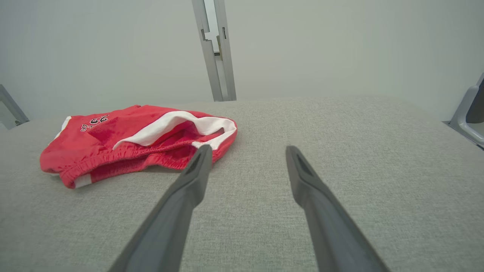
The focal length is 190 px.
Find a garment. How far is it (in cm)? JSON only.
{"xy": [110, 156], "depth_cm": 23.8}
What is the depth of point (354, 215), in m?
0.181
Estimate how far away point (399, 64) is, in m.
0.644
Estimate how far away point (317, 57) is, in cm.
64.8
